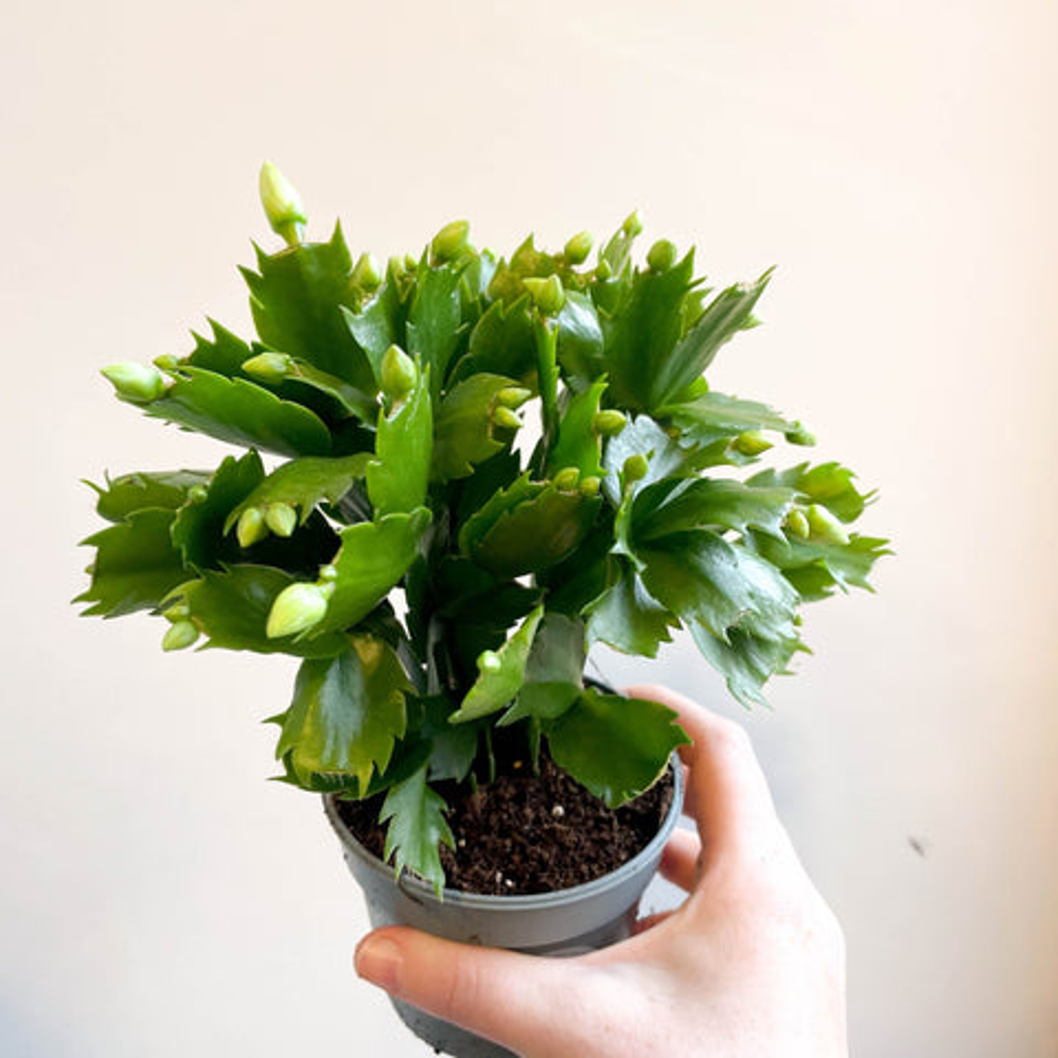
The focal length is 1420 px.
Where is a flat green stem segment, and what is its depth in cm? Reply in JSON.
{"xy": [241, 415], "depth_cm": 34.5}
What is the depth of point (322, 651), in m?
0.355
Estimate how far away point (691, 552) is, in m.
0.359
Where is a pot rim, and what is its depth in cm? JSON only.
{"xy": [519, 900], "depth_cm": 39.3}
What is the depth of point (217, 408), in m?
0.341
